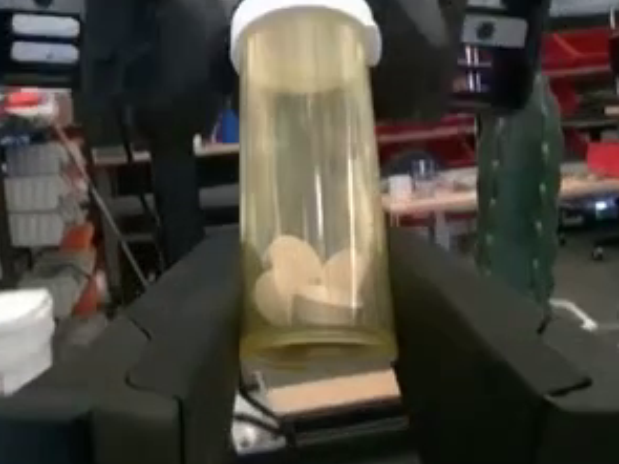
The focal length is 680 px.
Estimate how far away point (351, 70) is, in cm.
11.1
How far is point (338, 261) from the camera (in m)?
0.094
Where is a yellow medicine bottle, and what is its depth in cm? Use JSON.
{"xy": [303, 219], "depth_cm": 9.7}
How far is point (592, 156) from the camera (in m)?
2.697
